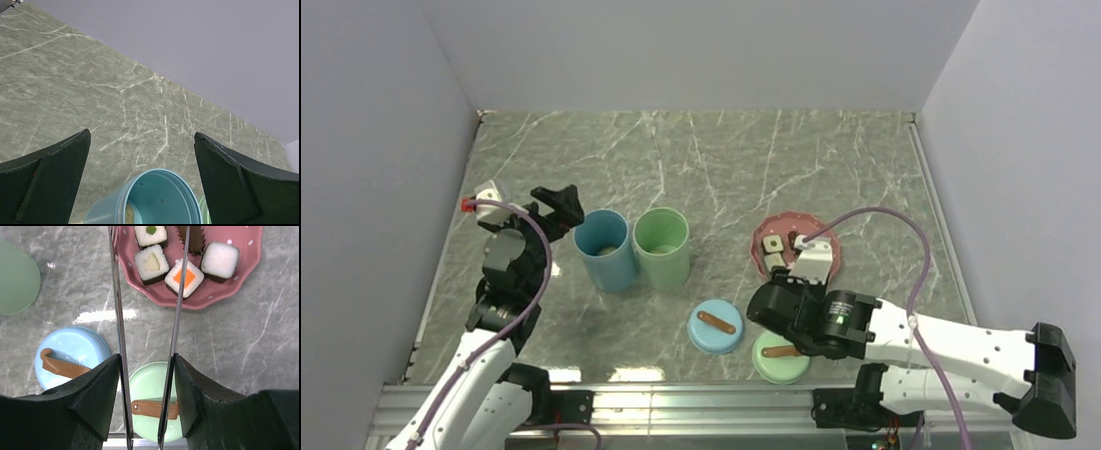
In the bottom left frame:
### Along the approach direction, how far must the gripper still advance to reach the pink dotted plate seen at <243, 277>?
approx. 0.131 metres

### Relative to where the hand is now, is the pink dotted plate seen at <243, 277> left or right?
right

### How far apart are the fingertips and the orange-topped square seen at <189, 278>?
approx. 0.136 metres

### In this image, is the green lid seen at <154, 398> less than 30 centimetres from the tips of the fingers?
yes

